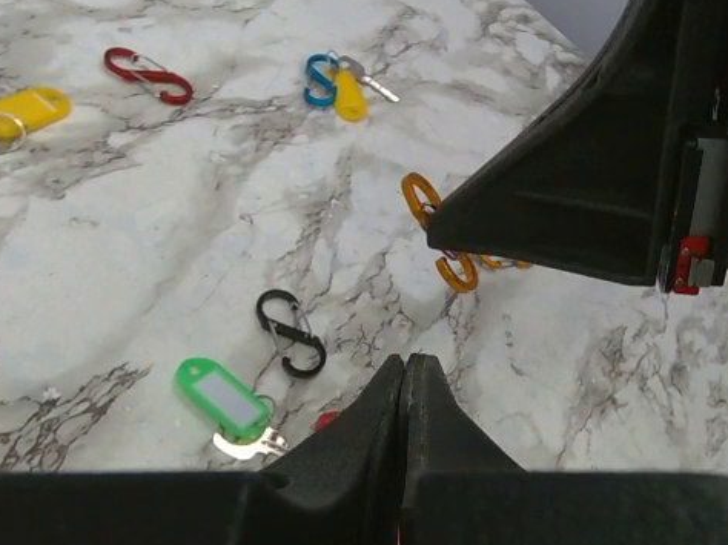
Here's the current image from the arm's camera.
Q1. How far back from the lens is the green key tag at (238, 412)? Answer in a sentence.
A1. From the viewpoint of this photo, the green key tag at (238, 412) is 26.5 centimeters away.

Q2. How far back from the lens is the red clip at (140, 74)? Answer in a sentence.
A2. From the viewpoint of this photo, the red clip at (140, 74) is 34.7 centimeters away.

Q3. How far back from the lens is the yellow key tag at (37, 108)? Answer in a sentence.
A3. From the viewpoint of this photo, the yellow key tag at (37, 108) is 30.5 centimeters away.

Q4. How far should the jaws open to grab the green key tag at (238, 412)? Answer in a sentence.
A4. To fit around the green key tag at (238, 412), the fingers should spread 2.1 centimeters.

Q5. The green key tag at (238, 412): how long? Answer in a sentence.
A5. From one end to the other, the green key tag at (238, 412) is roughly 4.8 centimeters.

